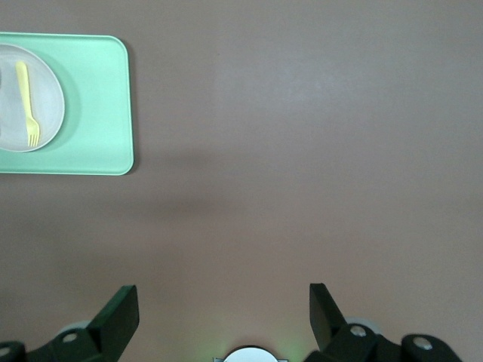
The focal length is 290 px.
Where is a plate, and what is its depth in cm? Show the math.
Location: (47, 105)
Opposite edges: (32, 53), (32, 150)
Apparent size = 150 − 53 = 97 px
Real size ≈ 18.6 cm
Depth = focal length × real size ÷ apparent size = 290 × 18.6 ÷ 97 = 55.6 cm
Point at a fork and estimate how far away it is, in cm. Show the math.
Location: (27, 102)
Opposite edges: (21, 61), (35, 146)
Apparent size = √((35 − 21)² + (146 − 61)²) = 86 px
Real size ≈ 16.1 cm
Depth = focal length × real size ÷ apparent size = 290 × 16.1 ÷ 86 = 54.3 cm
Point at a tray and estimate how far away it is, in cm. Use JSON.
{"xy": [97, 105], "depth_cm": 57.3}
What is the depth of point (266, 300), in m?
0.671
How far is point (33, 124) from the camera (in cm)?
57.7
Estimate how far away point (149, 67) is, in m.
0.560
